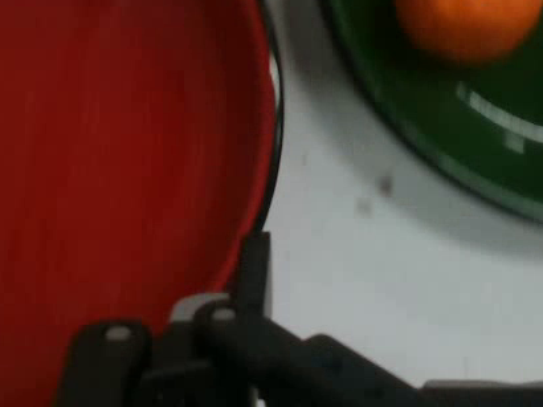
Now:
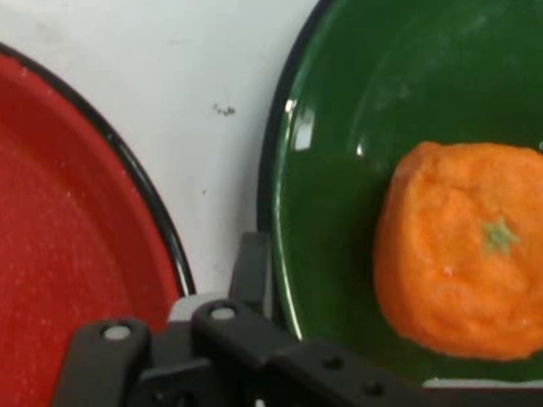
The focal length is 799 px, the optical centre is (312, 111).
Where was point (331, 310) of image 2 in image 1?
[365, 24]
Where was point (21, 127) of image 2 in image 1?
out of view
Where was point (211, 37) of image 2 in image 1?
out of view
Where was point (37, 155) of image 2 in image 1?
out of view
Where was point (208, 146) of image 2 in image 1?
out of view
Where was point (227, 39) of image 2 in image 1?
out of view
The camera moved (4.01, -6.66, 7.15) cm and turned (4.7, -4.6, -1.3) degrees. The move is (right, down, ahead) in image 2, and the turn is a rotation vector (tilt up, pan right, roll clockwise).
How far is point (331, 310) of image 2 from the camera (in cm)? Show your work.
Same point in image 1: (365, 24)
Lens distortion: small
Without the rotation = (365, 24) rotated by (-4.7, 4.6, 1.3) degrees = (431, 91)
Parallax in y = 91 - 310 = -219 px
Pixels from centre = 91 - 111 = -20 px
Depth = (focal length × move down - pixels from centre × move ahead) / parallax = (799 × (-6.66) - (-20) × 7.15) / (-219) = (-5321.34 - (-143)) / (-219) = -5178.34 / (-219) = 23.6 cm
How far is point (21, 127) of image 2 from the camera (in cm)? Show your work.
Same point in image 1: out of view, so can't triangulate
Depth by eye ≈ 25.2 cm
